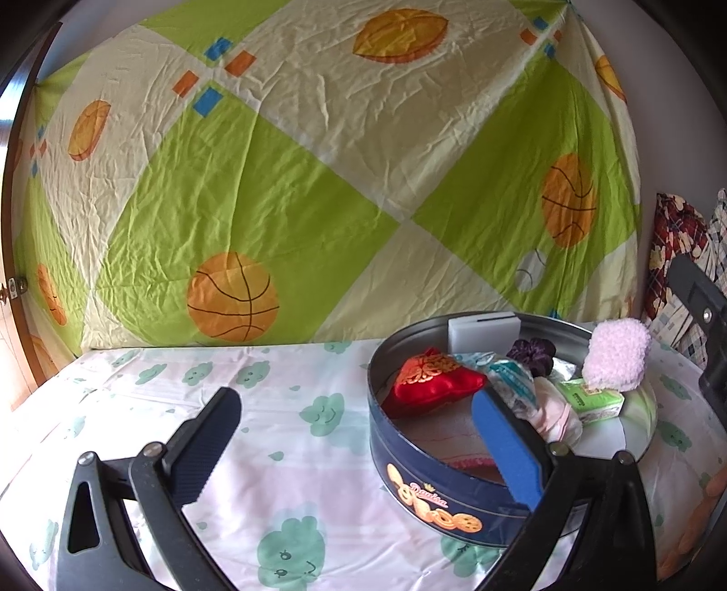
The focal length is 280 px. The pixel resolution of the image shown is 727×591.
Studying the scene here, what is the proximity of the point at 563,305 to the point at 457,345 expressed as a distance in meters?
0.275

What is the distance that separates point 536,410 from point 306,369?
0.272 meters

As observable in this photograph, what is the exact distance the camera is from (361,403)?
11.09 inches

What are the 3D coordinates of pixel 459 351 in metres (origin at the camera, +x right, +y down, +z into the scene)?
(0.120, 0.047, 0.301)

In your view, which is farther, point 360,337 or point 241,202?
point 360,337

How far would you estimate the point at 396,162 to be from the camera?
12.34 inches

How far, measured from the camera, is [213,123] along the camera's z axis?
0.274 m

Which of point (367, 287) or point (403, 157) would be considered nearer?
point (403, 157)

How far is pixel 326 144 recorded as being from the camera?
296 mm

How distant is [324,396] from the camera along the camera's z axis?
0.295 meters

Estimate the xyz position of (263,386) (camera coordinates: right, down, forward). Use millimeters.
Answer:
(-113, 93, 320)

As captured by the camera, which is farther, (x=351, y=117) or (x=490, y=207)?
(x=490, y=207)

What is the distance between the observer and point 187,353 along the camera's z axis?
405mm

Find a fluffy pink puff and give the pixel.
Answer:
[616, 355]

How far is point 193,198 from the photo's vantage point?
30.8 cm

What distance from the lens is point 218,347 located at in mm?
414

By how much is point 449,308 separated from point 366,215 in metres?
0.188

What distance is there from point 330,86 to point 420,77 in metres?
0.122
